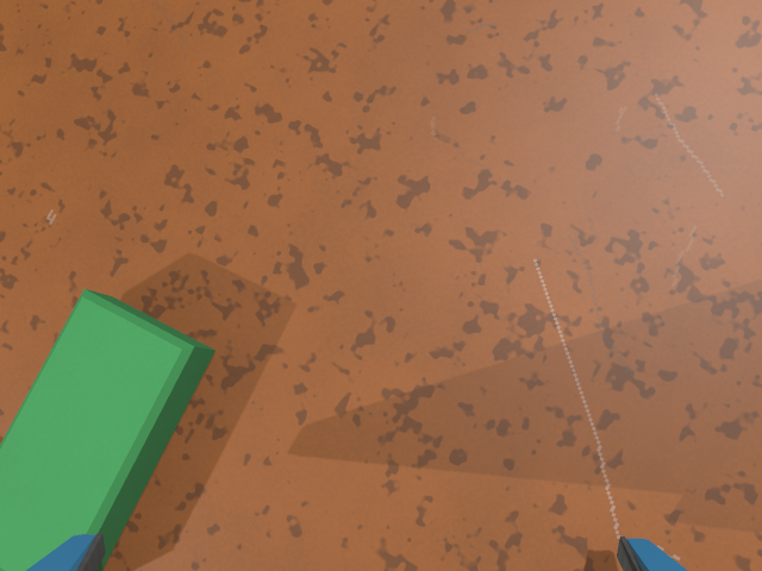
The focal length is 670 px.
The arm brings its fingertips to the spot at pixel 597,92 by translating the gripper 52 millimetres right, 77 millimetres up and 53 millimetres forward.
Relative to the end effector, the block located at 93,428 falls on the left.
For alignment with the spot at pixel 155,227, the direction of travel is left.
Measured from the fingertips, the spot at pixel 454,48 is 108 millimetres away.
